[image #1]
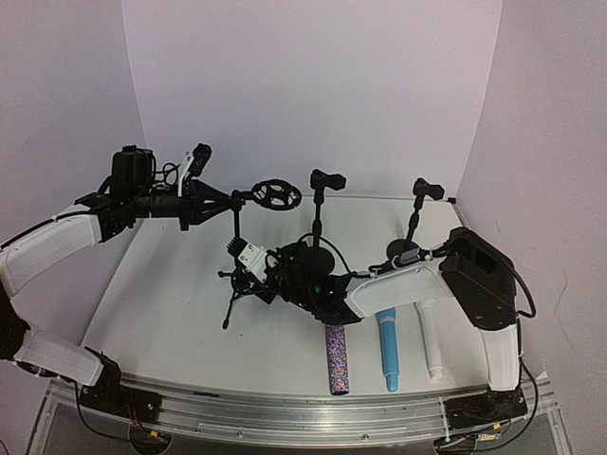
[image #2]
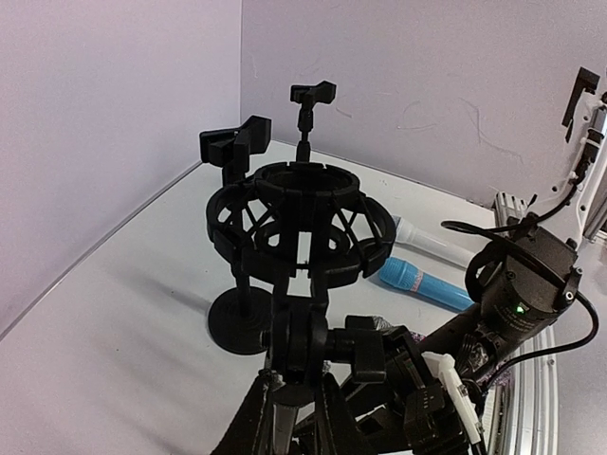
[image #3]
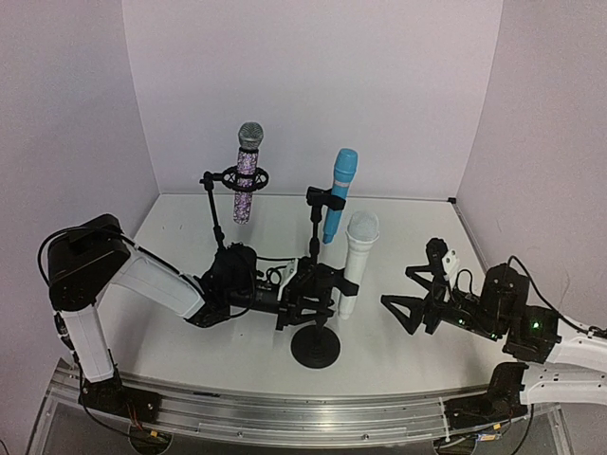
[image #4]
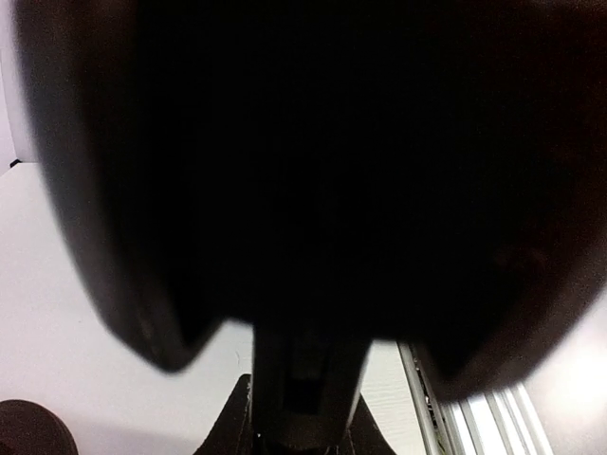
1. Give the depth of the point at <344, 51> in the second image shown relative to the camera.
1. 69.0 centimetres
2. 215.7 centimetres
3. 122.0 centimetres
1.
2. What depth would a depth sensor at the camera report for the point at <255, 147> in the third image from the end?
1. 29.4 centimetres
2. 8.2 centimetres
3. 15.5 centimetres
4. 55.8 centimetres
1.
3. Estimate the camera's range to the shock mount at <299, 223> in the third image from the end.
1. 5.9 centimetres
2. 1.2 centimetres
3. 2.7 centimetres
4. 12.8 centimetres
4.
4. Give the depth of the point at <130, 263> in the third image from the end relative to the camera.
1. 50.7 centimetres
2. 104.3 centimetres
1.
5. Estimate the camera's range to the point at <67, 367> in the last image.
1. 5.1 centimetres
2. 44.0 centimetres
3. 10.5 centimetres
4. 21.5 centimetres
4.
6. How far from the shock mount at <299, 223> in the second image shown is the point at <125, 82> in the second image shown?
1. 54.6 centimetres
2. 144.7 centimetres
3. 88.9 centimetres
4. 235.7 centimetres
1.
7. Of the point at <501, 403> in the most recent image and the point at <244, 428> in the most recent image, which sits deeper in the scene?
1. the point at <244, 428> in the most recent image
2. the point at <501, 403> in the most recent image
2.
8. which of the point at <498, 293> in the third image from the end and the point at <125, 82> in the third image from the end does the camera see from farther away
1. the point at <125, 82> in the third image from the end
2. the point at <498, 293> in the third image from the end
1.
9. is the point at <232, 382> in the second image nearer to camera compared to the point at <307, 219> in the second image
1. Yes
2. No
2.
